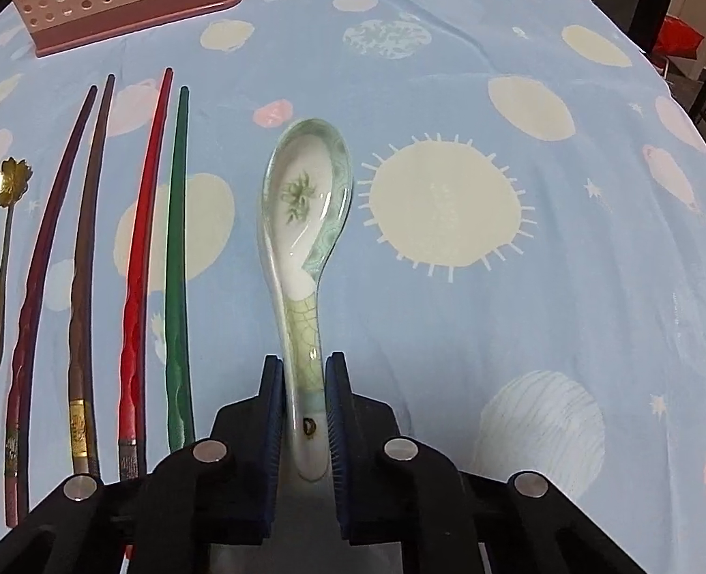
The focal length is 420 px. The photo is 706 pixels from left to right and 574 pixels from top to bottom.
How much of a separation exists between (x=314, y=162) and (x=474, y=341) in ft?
0.279

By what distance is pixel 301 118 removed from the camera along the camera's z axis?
0.182 m

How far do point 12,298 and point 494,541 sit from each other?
19.3cm

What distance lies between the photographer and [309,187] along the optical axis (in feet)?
0.488

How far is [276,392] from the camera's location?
108 mm

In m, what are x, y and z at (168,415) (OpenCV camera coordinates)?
(-0.058, 0.042, 0.122)

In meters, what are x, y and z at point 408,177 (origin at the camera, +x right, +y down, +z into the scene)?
(0.023, -0.043, 0.165)

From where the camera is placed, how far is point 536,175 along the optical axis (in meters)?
0.168

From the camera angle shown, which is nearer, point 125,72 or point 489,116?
point 489,116

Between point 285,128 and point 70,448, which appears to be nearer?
point 70,448

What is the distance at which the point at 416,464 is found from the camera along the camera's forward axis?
0.076m

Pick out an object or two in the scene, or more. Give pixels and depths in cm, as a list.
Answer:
- green chopstick (177, 270): 14.6 cm
- white spoon (304, 231): 14.5 cm

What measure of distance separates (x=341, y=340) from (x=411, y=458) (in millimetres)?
61

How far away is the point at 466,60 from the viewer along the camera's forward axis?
0.206m

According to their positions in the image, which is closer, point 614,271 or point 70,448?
point 70,448

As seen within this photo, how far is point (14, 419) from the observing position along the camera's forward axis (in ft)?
0.375

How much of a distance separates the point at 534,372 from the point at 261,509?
98 millimetres

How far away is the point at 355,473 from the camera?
0.077m
